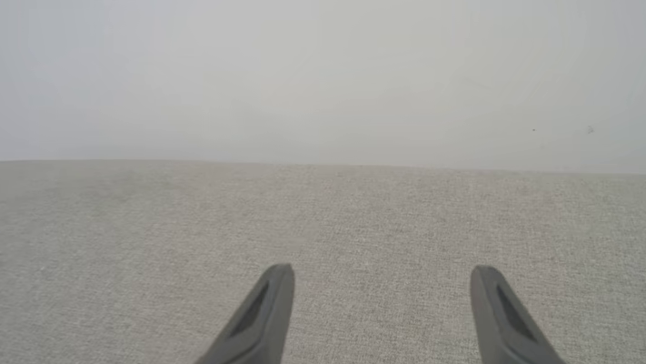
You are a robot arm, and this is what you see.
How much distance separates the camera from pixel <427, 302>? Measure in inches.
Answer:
~9.9in
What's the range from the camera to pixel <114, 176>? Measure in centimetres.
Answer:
~48.0cm
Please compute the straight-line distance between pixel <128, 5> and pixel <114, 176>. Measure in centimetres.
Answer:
~25.6cm
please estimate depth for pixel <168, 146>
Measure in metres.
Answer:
~0.714m
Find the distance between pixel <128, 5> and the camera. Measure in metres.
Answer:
~0.609m
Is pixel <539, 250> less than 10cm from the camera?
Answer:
no
